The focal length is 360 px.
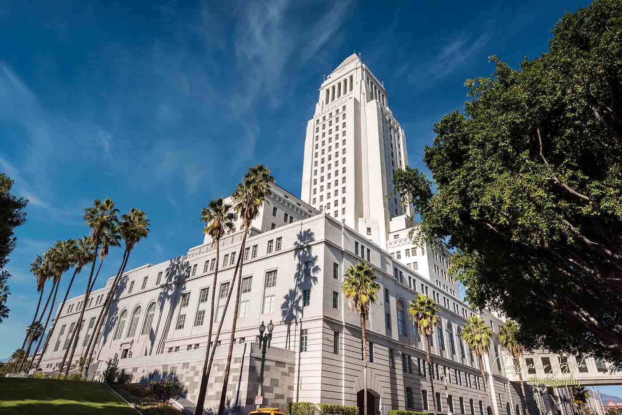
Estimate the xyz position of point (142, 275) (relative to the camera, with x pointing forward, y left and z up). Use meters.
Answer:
(60.53, 28.64, -11.62)

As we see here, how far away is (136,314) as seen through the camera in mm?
56969

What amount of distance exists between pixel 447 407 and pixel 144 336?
141ft

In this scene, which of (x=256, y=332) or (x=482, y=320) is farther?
(x=482, y=320)

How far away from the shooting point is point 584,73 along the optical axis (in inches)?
607

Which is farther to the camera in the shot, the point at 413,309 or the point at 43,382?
the point at 413,309

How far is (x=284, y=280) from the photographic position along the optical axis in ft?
127

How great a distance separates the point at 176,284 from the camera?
52.3 metres

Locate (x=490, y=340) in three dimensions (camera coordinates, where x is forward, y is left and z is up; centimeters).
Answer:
(6819, -3438, -2533)

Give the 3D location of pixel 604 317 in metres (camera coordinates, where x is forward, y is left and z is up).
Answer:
(22.14, -18.26, -6.84)

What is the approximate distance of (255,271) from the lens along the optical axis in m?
42.5

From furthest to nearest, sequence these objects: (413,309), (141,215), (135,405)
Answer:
(141,215)
(413,309)
(135,405)

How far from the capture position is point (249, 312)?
1554 inches

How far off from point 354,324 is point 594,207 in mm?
25132

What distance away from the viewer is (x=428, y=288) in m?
54.9

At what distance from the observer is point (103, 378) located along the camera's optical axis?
37781mm

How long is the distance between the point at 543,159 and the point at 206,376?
2771 centimetres

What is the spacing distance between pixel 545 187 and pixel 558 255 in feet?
11.4

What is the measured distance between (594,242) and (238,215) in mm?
48393

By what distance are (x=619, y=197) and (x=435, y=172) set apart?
1011 centimetres

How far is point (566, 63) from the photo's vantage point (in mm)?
16328

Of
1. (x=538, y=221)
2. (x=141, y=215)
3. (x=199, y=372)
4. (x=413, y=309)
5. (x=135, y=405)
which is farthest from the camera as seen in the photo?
(x=141, y=215)

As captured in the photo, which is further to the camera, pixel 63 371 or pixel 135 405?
pixel 63 371
